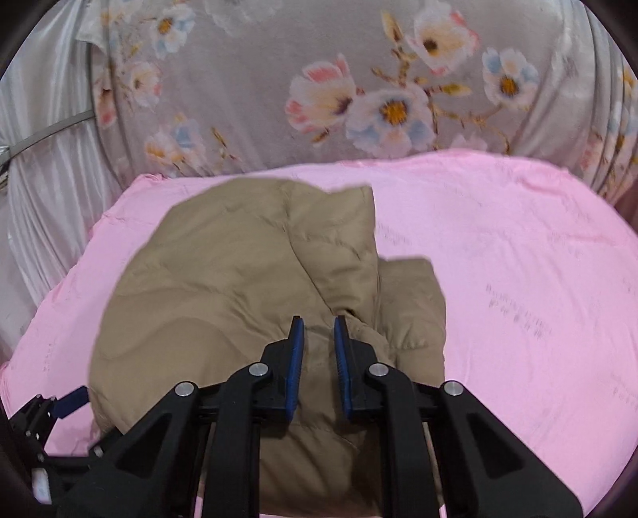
Q1. The grey floral cloth at pixel (279,79) — depth?
A1. 45.4 centimetres

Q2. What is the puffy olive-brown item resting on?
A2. A pink sheet

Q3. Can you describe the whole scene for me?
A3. A folded, padded fabric item lies on a light pink surface with faint printed writing. Behind it hang shiny grey fabrics, one of them printed with flowers. Black gripper fingers reach in from the bottom of the view.

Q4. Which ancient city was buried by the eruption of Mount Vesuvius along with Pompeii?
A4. Herculaneum

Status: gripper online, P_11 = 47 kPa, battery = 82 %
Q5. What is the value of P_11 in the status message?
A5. P_11 is 47 kPa.

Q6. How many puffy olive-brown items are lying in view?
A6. One

Q7. Compute the depth of the pink sheet at pixel (518,259) in camera coordinates.
A7. 26.2 centimetres

